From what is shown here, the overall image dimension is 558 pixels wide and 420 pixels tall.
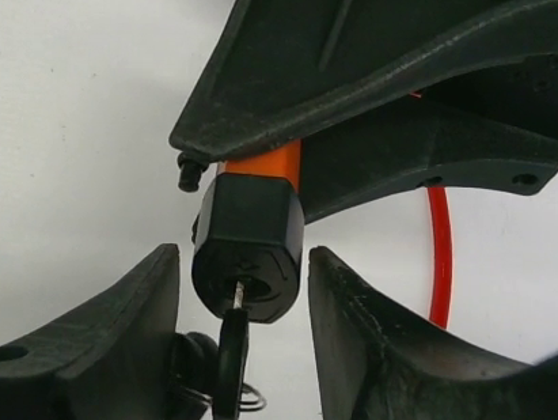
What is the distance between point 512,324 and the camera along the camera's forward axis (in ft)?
1.581

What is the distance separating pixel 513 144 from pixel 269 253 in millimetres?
109

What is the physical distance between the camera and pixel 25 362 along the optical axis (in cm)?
6.9

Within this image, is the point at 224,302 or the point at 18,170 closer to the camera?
the point at 224,302

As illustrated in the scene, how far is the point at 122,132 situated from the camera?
0.289 metres

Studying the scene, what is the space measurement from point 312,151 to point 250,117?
0.055 m

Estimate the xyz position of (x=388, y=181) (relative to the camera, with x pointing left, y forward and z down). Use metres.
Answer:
(-0.033, 0.163, -0.009)

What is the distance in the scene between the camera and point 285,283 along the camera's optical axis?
0.111 meters

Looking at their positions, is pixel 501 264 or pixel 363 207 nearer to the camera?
pixel 363 207

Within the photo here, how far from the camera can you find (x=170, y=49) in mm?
318

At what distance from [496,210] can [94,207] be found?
1.224 ft

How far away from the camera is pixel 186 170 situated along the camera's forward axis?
115 mm

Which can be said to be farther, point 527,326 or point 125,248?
point 527,326

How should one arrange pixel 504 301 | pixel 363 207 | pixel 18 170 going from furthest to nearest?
pixel 504 301
pixel 363 207
pixel 18 170

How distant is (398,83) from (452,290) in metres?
0.357

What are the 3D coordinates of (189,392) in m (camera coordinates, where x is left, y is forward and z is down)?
(0.021, 0.124, 0.042)

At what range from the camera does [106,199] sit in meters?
0.277

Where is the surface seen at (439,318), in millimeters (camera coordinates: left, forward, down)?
(-121, 413, 82)

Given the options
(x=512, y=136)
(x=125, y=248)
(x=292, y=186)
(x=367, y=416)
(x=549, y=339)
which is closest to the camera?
(x=367, y=416)

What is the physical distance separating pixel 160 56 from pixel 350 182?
0.198m

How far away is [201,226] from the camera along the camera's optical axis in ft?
0.352

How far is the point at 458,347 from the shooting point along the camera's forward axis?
8.2cm

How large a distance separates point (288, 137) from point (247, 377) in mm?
229
